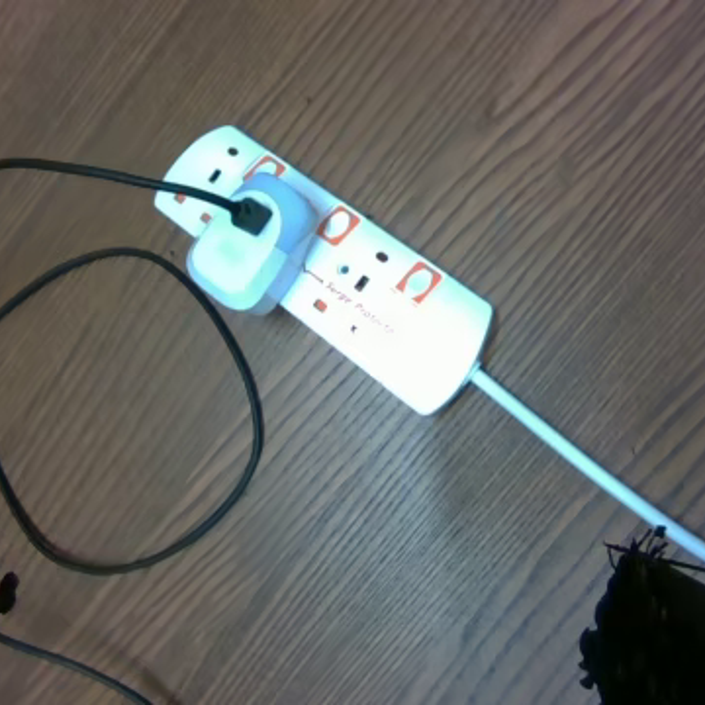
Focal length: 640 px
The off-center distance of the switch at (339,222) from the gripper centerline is 1.9 cm to the right.
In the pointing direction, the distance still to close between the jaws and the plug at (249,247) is 23.8 cm.
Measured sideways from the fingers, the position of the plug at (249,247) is 2.7 cm to the left.
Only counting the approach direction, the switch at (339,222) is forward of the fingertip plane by 26.8 cm.
